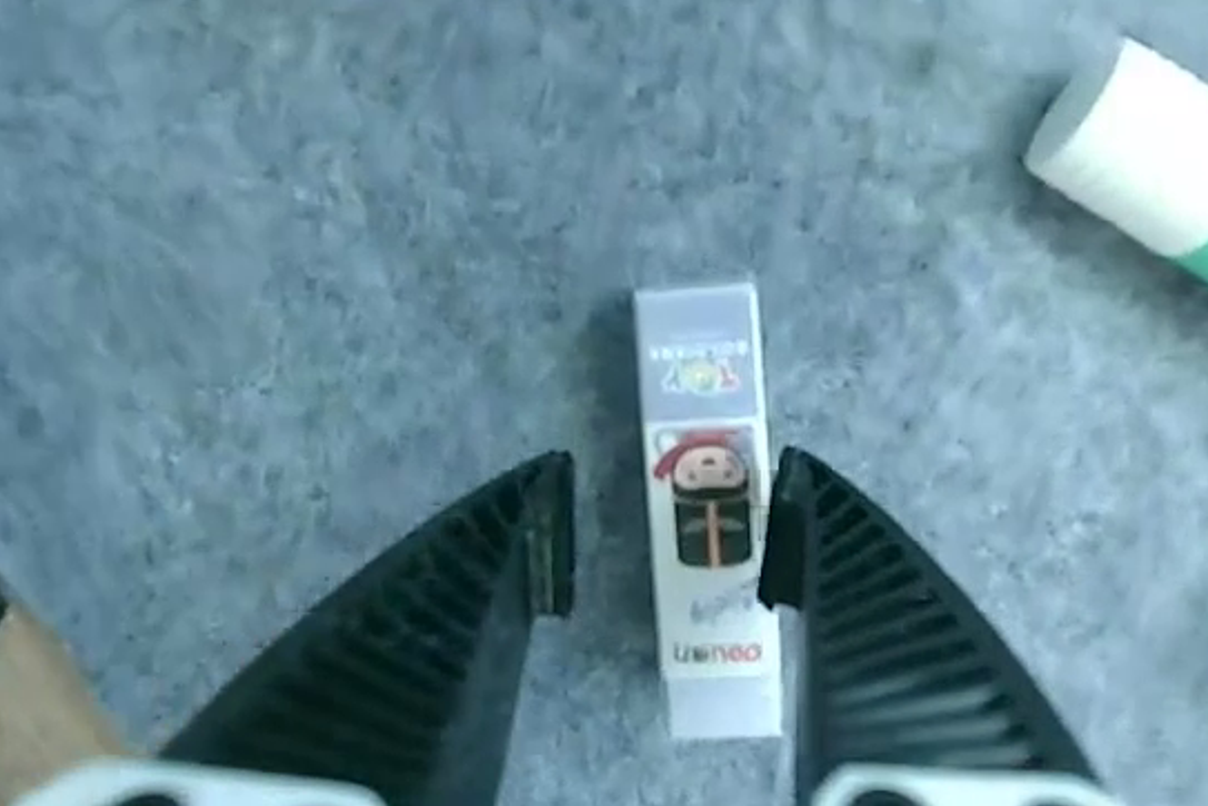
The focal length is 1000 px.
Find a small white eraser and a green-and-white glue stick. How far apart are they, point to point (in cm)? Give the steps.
Small white eraser: at (704, 395), depth ≈ 13.2 cm
Green-and-white glue stick: at (1180, 183), depth ≈ 12.6 cm
Gap in the image plane ≈ 6.5 cm
Depth gap = 13.2 − 12.6 = 0.6 cm
Distance = √(gap in the image plane² + depth gap²) = √(6.5² + 0.6²) = 6.5 cm
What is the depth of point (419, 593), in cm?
10.0
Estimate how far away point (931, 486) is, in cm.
14.7
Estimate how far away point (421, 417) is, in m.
0.15
